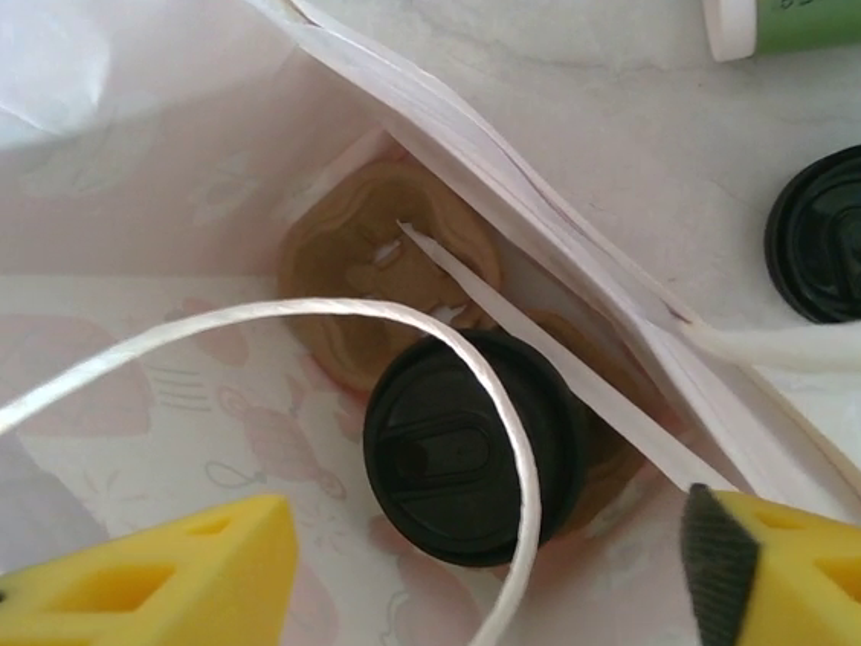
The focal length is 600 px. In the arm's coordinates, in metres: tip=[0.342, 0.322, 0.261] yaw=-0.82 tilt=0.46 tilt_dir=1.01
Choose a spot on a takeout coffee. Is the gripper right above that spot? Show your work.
Takeout coffee: at (455, 454)
Where the gripper would land: (534, 390)
Error right in the image ≈ -0.029 m
Error up in the image ≈ -0.022 m
Image right, in the arm's axes = (cos(yaw), sin(yaw)) = (cos(-0.82), sin(-0.82)) = (0.682, -0.731)
Image up, in the arm's axes = (-sin(yaw), cos(yaw)) = (0.731, 0.682)
Move = error right · image right + error up · image up = -0.029 · (0.682, -0.731) + (-0.022) · (0.731, 0.682) = (-0.036, 0.006) m
New position = tip + move = (0.342, 0.322) + (-0.036, 0.006) = (0.306, 0.328) m
Length of the move = √((-0.036)² + 0.006²) = 0.036 m
Lined up (within 0.02 m)? 0.036 ≥ 0.02, so no
